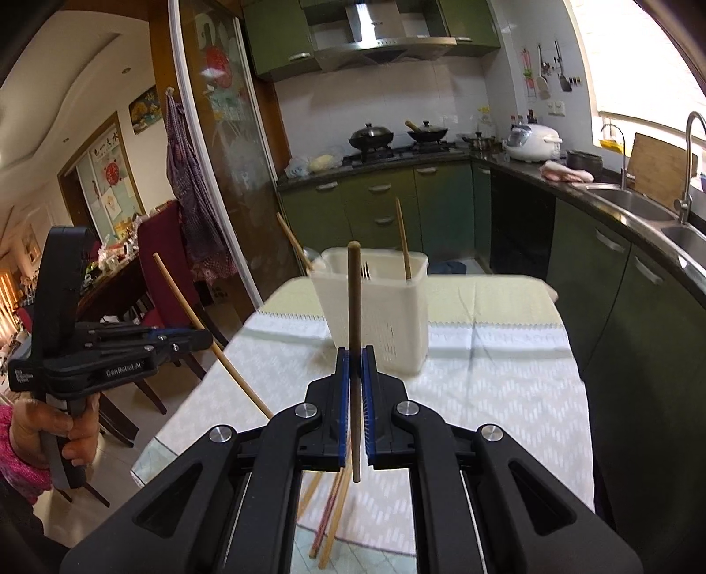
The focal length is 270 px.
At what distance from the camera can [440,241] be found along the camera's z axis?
183.1 cm

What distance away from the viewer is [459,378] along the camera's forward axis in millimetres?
336

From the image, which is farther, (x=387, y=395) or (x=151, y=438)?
(x=151, y=438)

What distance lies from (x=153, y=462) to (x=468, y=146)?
2287 millimetres

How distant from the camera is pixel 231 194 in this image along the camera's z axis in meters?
1.12

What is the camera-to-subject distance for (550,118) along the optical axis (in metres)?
1.08

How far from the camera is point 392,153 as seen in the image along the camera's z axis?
1.68 metres

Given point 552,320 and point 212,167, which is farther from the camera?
point 212,167

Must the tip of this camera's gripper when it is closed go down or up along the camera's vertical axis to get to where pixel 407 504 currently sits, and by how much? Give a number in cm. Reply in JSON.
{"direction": "down", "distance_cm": 18.4}

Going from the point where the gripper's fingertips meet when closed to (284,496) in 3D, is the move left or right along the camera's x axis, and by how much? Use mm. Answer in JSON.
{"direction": "left", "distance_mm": 17}

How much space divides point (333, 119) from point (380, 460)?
2.25m

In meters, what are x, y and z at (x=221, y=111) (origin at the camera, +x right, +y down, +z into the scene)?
(-0.636, -0.882, 1.006)

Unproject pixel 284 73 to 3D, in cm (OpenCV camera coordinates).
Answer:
(-47.9, -157.4, 144.3)

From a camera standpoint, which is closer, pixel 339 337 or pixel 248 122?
pixel 339 337

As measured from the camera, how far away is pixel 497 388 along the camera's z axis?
0.30m

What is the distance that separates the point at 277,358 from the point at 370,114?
202.9 centimetres

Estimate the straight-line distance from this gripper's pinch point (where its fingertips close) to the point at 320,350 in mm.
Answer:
323

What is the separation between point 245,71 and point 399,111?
3.909ft

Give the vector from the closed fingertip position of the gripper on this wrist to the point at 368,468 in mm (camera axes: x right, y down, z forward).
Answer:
(18, 162, 131)

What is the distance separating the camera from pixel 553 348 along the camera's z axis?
0.32m

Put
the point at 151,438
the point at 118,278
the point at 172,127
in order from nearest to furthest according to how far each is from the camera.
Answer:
the point at 172,127
the point at 151,438
the point at 118,278

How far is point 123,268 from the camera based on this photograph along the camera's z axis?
134.3 cm

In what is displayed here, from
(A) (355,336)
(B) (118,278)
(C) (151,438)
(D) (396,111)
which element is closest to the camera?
(A) (355,336)

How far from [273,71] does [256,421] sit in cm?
200.7

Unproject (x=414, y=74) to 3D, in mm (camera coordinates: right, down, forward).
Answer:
(498, -1704, 1583)

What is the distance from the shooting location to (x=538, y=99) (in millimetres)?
1109

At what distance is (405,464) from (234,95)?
1687mm
